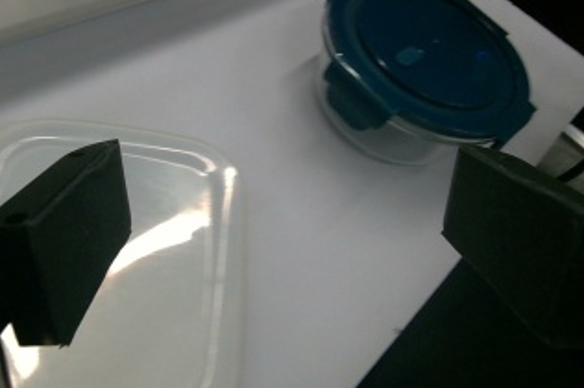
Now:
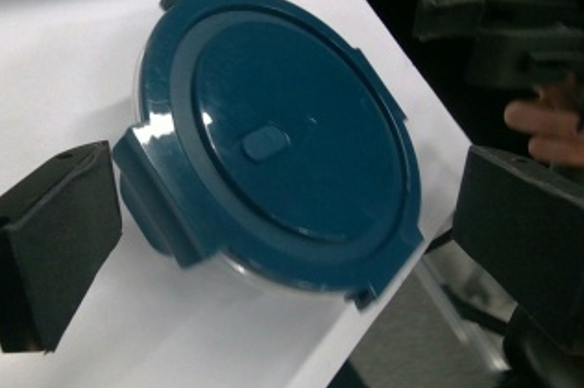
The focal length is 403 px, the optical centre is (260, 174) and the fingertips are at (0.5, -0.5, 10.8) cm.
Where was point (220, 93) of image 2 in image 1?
[375, 33]
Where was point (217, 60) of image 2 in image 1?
[367, 15]
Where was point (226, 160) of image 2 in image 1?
[389, 69]
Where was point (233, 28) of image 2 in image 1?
out of view
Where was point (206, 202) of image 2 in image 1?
[385, 90]
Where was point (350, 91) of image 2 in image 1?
[457, 20]
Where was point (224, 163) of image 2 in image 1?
[389, 70]
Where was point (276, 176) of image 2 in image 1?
[421, 73]
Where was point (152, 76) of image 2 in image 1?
[335, 30]
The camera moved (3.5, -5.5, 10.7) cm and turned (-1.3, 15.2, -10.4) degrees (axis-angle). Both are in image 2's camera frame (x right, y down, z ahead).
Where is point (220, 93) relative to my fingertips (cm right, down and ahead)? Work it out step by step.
Same point in image 1: (375, 33)
Lens distortion: small
With the camera's turn undone = (375, 33) rotated by (1.3, -15.2, 10.4) degrees = (289, 42)
Parallax in x = 289 - 220 = 69 px
Pixels from centre = 289 - 260 = 29 px
Depth = (focal length * move right - pixels from centre * move ahead) / parallax = (403 * 3.5 - 29 * 10.7) / 69 = (1410.5 - 310.3) / 69 = 1100.2 / 69 = 15.9 cm
Right of the camera = (x - centre x) * depth / focal length = (220 - 260) * 15.9 / 403 = -1.6 cm
Down from the camera = (y - centre y) * depth / focal length = (93 - 174) * 15.9 / 403 = -3.2 cm
From the fingertips = (right, down, depth) - fingertips = (-1.6, -3.2, 15.9) - (0.5, -0.5, 10.8) = (-2.1, -2.7, 5.1) cm
Is that point where the fingertips would close? no
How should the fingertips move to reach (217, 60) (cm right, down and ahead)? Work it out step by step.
Same point in image 1: (367, 15)
Lens distortion: small
With the camera's turn undone = (367, 15) rotated by (1.3, -15.2, 10.4) degrees = (285, 23)
Parallax in x = 285 - 217 = 68 px
Pixels from centre = 285 - 260 = 25 px
Depth = (focal length * move right - pixels from centre * move ahead) / parallax = (403 * 3.5 - 25 * 10.7) / 68 = (1410.5 - 267.5) / 68 = 1143 / 68 = 16.8 cm
Right of the camera = (x - centre x) * depth / focal length = (217 - 260) * 16.8 / 403 = -1.8 cm
Down from the camera = (y - centre y) * depth / focal length = (60 - 174) * 16.8 / 403 = -4.8 cm
From the fingertips = (right, down, depth) - fingertips = (-1.8, -4.8, 16.8) - (0.5, -0.5, 10.8) = (-2.3, -4.3, 6.0) cm
Is that point where the fingertips would close? no
